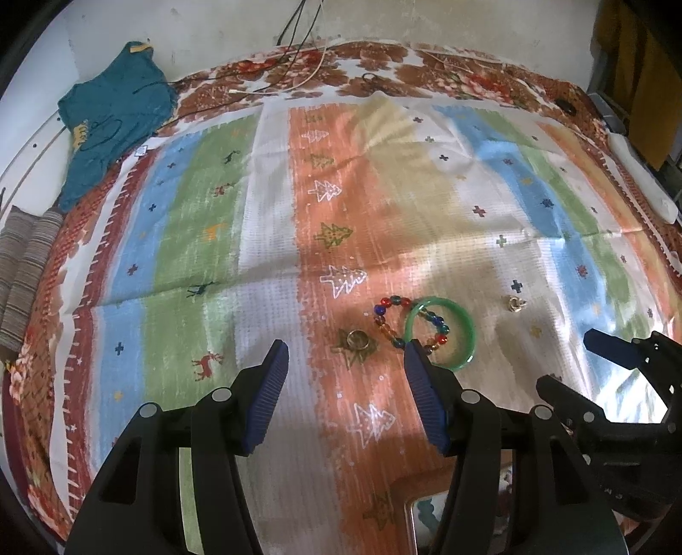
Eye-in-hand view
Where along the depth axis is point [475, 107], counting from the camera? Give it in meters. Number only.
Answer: 0.482
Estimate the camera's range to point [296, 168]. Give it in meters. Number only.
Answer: 0.339
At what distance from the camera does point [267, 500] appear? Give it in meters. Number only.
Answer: 0.150
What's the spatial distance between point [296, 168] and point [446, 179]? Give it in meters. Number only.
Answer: 0.210
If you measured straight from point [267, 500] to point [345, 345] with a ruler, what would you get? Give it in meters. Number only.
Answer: 0.157
